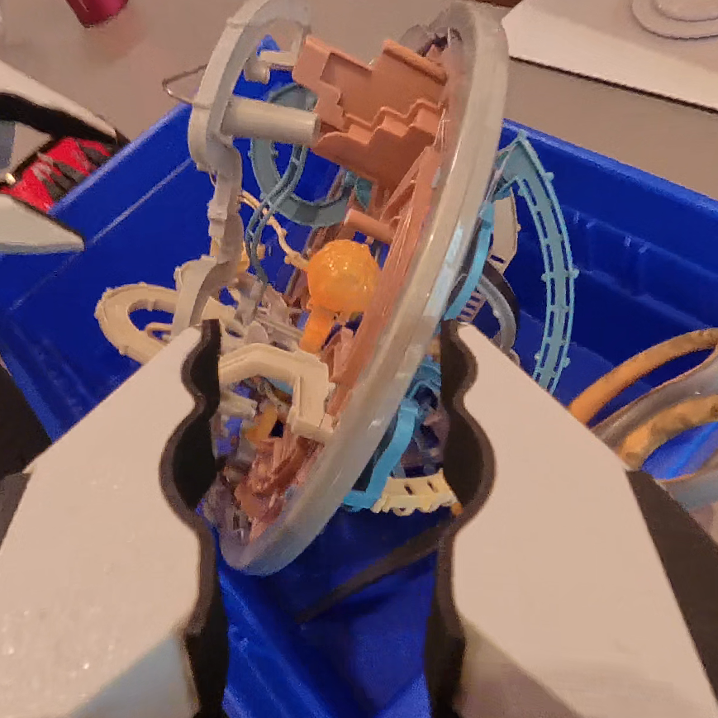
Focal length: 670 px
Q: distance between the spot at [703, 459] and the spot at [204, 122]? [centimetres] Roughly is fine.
Around 20 centimetres, point to point.

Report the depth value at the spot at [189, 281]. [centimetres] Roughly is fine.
Depth: 21 centimetres.

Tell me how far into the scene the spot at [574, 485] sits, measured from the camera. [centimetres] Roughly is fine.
The depth is 9 centimetres.

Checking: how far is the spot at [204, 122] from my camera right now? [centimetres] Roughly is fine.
I'd say 18 centimetres.

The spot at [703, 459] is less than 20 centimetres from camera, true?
nope

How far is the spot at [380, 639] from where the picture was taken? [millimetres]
Roughly 268 millimetres.

